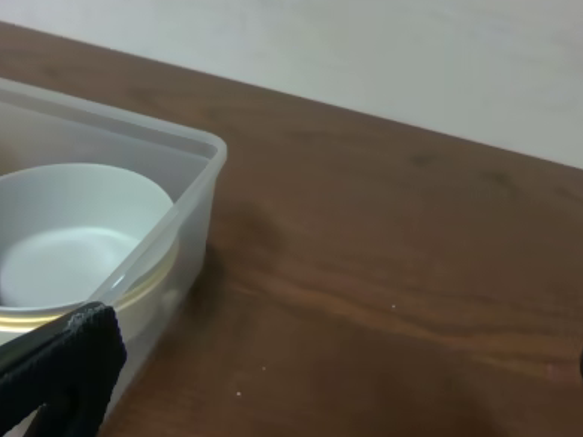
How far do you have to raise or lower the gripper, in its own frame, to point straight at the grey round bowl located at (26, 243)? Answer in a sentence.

The gripper's vertical error to the grey round bowl located at (26, 243), expressed in its own frame, is 91 mm down.

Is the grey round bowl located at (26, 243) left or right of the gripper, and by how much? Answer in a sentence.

The left-right offset of the grey round bowl with respect to the end effector is 196 mm to the left.

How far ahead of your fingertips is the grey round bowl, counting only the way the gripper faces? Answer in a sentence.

Moving straight along its axis, the tool tip reaches the level of the grey round bowl after 176 mm.

